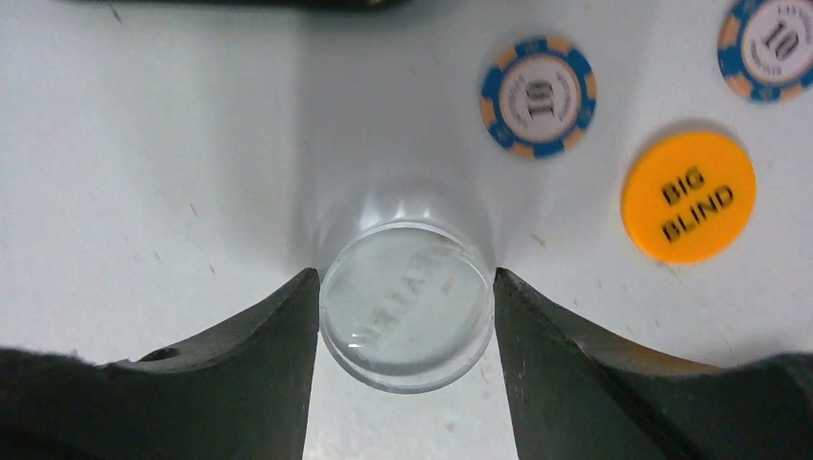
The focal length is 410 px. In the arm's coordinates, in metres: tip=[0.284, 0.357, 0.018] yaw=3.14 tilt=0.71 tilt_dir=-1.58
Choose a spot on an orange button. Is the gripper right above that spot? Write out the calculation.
Orange button: at (689, 189)
Where the gripper would land: (408, 277)
Error right in the picture: about 0.103 m
Error up in the picture: about 0.032 m
Picture right, in the arm's axes = (cos(yaw), sin(yaw)) = (cos(3.14), sin(3.14)) = (-1.000, 0.002)
Picture up, in the arm's axes = (-sin(yaw), cos(yaw)) = (-0.002, -1.000)
Move = error right * picture right + error up * picture up = 0.103 * (-1.000, 0.002) + 0.032 * (-0.002, -1.000) = (-0.103, -0.032) m
Target = tip + move = (0.284, 0.357) + (-0.103, -0.032) = (0.181, 0.325) m
Distance to move = sqrt((-0.103)^2 + (-0.032)^2) = 0.108 m
Lined up (within 0.02 m)? 0.108 >= 0.02, so no
